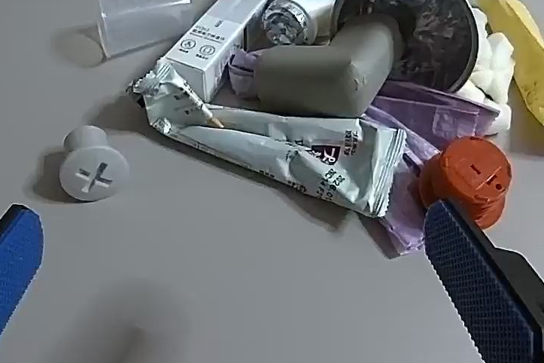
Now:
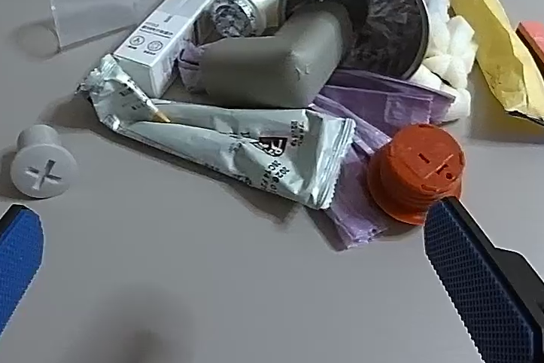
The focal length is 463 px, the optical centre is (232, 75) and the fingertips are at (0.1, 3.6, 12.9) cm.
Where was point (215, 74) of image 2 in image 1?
[270, 81]
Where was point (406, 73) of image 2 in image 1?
[453, 86]
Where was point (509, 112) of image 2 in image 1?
out of view
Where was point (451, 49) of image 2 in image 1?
[493, 64]
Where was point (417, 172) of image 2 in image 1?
[470, 183]
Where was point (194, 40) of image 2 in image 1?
[244, 46]
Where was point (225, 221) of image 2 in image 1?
[275, 227]
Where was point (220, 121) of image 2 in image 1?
[273, 128]
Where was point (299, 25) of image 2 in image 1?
[355, 36]
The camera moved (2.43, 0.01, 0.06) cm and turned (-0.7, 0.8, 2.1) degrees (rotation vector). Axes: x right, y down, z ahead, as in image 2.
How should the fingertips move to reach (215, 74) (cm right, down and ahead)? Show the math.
Same point in image 1: (270, 81)
Lens distortion: small
Corrected for the turn = (270, 81) rotated by (0.7, -0.8, -2.1) degrees = (264, 74)
Parallax in x = 264 - 215 = 49 px
Pixels from centre = 264 - 232 = 32 px
Depth = (focal length * move right - pixels from centre * move ahead) / parallax = (463 * 2.43 - 32 * 0.06) / 49 = (1125.09 - 1.92) / 49 = 1123.17 / 49 = 22.9 cm
Right of the camera = (x - centre x) * depth / focal length = (215 - 232) * 22.9 / 463 = -0.8 cm
Down from the camera = (y - centre y) * depth / focal length = (74 - 75) * 22.9 / 463 = 0.0 cm
From the fingertips = (right, down, depth) - fingertips = (-0.8, 0.0, 22.9) - (0.1, 3.6, 12.9) = (-0.9, -3.6, 10.0) cm
Between the fingers? no
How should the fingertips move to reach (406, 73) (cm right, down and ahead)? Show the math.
Same point in image 1: (453, 86)
Lens distortion: too large to triangulate
Depth by eye ≈ 22.7 cm
Right of the camera ≈ 9.0 cm
Down from the camera ≈ -0.1 cm
From the fingertips = (right, down, depth) - fingertips = (9.0, -0.1, 22.7) - (0.1, 3.6, 12.9) = (8.9, -3.7, 9.8) cm
Between the fingers? no
